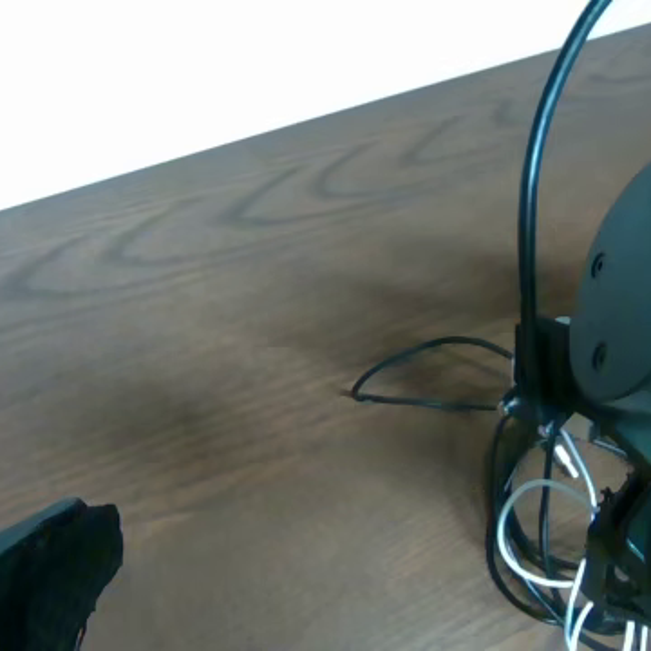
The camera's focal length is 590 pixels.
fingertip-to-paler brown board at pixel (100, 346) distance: 0.447 m
